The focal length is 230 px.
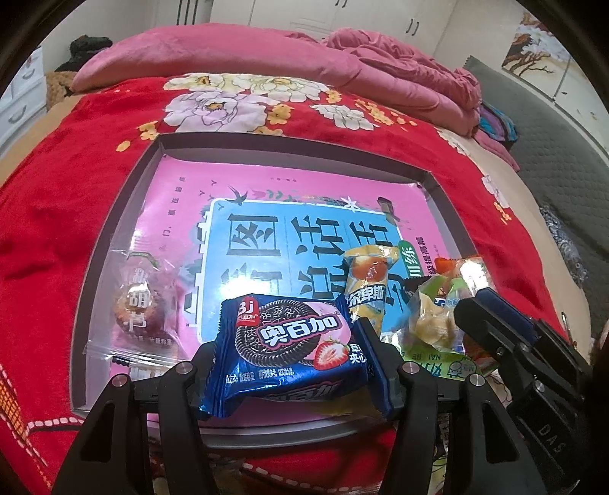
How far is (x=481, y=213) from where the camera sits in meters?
0.27

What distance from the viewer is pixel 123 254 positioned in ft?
0.42

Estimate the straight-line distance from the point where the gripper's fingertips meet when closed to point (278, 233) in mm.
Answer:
72

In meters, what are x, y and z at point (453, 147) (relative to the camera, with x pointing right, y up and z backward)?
(0.325, 0.240, -0.379)

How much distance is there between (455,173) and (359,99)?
239mm

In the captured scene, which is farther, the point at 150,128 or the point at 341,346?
the point at 150,128

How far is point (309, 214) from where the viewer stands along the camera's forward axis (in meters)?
0.19

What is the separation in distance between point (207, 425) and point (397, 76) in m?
0.79

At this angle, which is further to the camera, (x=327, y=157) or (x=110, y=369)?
(x=327, y=157)

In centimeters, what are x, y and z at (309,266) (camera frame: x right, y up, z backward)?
(0.7, -0.4, -16.5)

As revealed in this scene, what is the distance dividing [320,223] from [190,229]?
10.1 centimetres

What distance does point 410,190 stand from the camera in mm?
243

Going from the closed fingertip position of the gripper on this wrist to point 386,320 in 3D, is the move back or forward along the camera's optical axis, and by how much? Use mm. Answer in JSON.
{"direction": "forward", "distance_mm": 26}

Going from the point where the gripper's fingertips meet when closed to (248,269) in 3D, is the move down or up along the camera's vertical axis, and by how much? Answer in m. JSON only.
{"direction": "up", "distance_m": 0.029}

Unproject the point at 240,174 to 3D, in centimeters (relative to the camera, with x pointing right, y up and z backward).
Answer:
(-5.4, 7.9, -19.8)

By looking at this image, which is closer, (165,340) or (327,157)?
(165,340)

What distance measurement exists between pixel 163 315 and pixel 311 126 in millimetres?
268

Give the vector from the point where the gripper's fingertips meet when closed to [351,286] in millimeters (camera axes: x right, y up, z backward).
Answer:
(31, 19, -8)

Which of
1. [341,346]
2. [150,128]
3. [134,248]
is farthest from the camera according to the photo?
[150,128]

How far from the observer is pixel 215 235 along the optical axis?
161 mm

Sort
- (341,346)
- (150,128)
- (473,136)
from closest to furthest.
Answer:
(341,346) → (150,128) → (473,136)

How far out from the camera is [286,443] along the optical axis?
0.08 metres

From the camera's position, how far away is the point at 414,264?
192 mm

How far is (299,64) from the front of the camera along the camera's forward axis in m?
0.40

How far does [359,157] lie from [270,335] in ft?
0.68

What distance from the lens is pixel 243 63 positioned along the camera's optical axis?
1.168 feet

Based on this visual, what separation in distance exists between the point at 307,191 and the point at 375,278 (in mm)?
107
